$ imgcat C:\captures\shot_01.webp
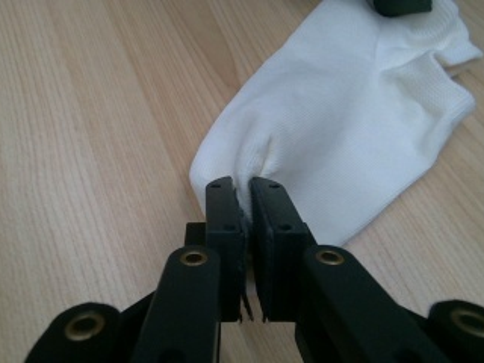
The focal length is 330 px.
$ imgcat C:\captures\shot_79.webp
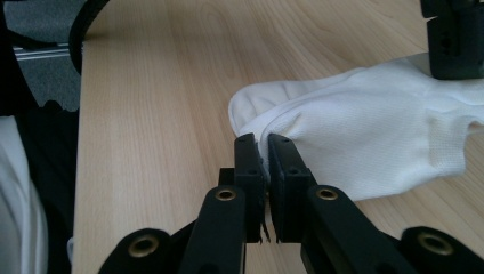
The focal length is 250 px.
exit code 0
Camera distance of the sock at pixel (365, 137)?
Looks like 11 cm.
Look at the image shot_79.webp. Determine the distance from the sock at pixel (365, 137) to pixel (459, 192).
Around 14 cm.
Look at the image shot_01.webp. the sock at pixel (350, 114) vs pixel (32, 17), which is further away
I'd go with pixel (32, 17).
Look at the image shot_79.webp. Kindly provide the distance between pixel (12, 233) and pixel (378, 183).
I get 23 cm.
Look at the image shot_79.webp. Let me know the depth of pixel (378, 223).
It's about 16 cm away.
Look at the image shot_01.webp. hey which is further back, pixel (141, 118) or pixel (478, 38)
Pixel (478, 38) is the farther one.
